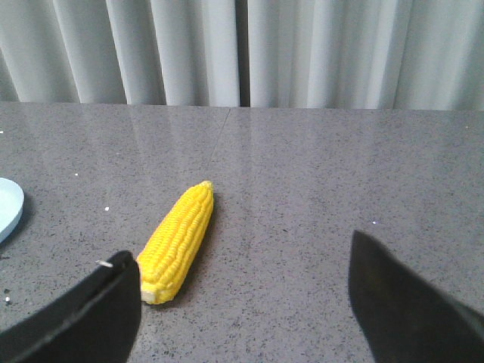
- which way to nudge the arm for the corn seen at (x=165, y=260), left or right
= left
- distance from camera to the corn seen at (x=165, y=260) in mm?
= 343
